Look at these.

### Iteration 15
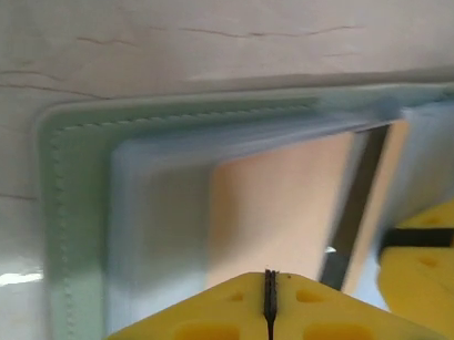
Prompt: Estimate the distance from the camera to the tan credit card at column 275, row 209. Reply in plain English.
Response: I'd say 4.1 in.

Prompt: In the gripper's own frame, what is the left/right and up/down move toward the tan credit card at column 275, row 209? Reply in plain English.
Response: Approximately 0.0 in to the right and 0.4 in up.


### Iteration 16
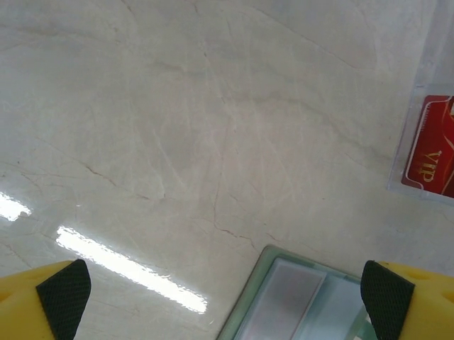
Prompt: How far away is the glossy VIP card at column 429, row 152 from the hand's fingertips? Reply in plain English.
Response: The gap is 9.7 in.


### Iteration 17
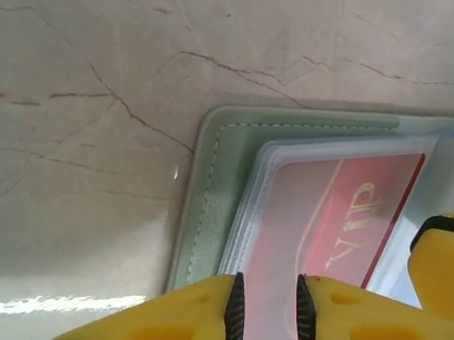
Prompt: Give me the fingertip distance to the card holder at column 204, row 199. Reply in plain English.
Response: Estimated at 1.0 in.

